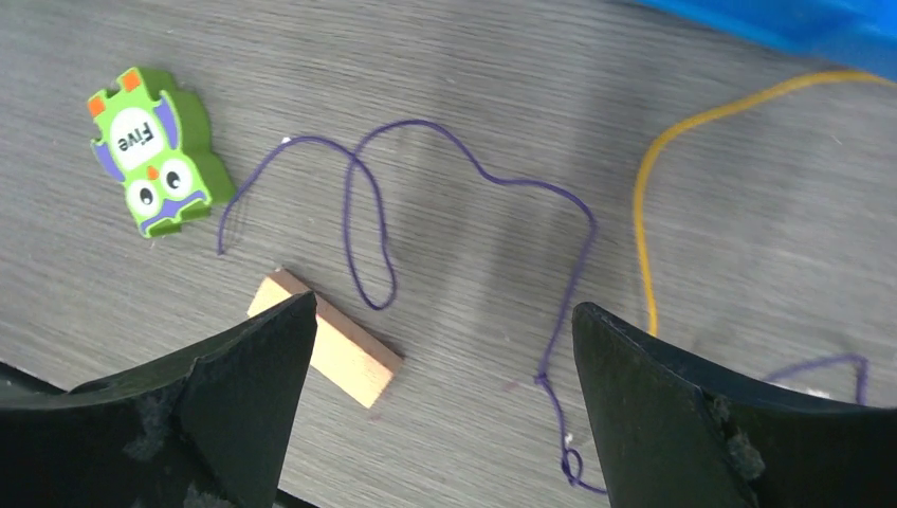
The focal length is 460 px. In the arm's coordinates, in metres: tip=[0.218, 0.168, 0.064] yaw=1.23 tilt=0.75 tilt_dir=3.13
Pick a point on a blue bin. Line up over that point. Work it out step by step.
Blue bin: pixel (842, 31)
Spot straight below the gripper: (478, 274)
Gap right in the picture ≈ 0.102 m
Gap up in the picture ≈ 0.078 m
Picture right, in the arm's axes = (cos(yaw), sin(yaw)) = (cos(1.23), sin(1.23)) = (0.334, 0.942)
Picture up, in the arm's axes = (-sin(yaw), cos(yaw)) = (-0.942, 0.334)
Move = gap right * picture right + gap up * picture up = 0.102 * (0.334, 0.942) + 0.078 * (-0.942, 0.334) = (-0.039, 0.122) m
Target = tip + move = (0.218, 0.168) + (-0.039, 0.122) = (0.179, 0.290) m
Distance to move = sqrt((-0.039)^2 + 0.122^2) = 0.128 m
Lined up before moving (within 0.02 m)? 0.128 >= 0.02, so no
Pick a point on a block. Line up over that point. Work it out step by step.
Block: pixel (357, 362)
Spot straight below the gripper: (478, 274)
Gap right in the picture ≈ -0.053 m
Gap up in the picture ≈ -0.042 m
Picture right, in the arm's axes = (cos(yaw), sin(yaw)) = (cos(1.23), sin(1.23)) = (0.334, 0.942)
Picture up, in the arm's axes = (-sin(yaw), cos(yaw)) = (-0.942, 0.334)
Move = gap right * picture right + gap up * picture up = -0.053 * (0.334, 0.942) + (-0.042) * (-0.942, 0.334) = (0.022, -0.064) m
Target = tip + move = (0.218, 0.168) + (0.022, -0.064) = (0.240, 0.104) m
Distance to move = sqrt(0.022^2 + (-0.064)^2) = 0.068 m
Lined up before moving (within 0.02 m)? 0.068 >= 0.02, so no
